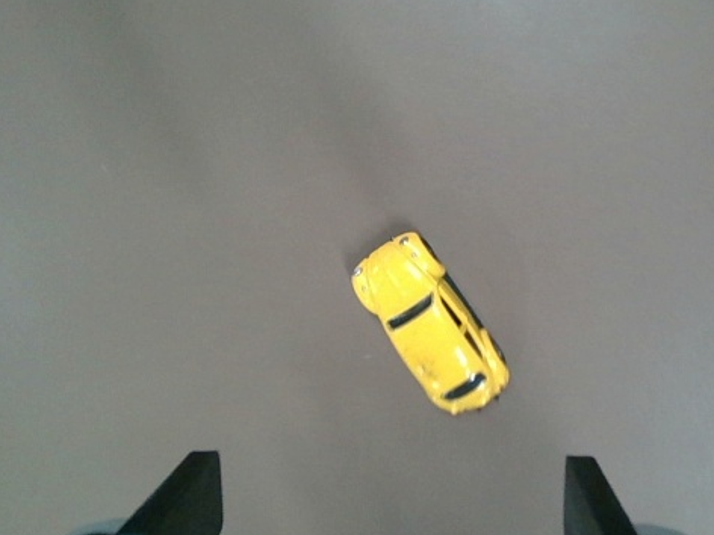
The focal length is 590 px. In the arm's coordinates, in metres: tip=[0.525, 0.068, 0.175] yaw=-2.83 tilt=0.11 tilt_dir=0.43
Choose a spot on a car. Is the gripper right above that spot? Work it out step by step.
Car: pixel (428, 322)
Going straight down, the gripper lands at: (441, 335)
Error right in the image ≈ -0.006 m
Error up in the image ≈ 0.007 m
Image right, in the arm's axes = (cos(yaw), sin(yaw)) = (cos(-2.83), sin(-2.83)) = (-0.952, -0.307)
Image up, in the arm's axes = (-sin(yaw), cos(yaw)) = (0.307, -0.952)
Move = error right × image right + error up × image up = -0.006 × (-0.952, -0.307) + 0.007 × (0.307, -0.952) = (0.008, -0.005) m
New position = tip + move = (0.525, 0.068) + (0.008, -0.005) = (0.533, 0.063) m
Distance to move = √(0.008² + (-0.005)²) = 0.009 m
Lined up (within 0.02 m)? 0.009 < 0.02, so yes
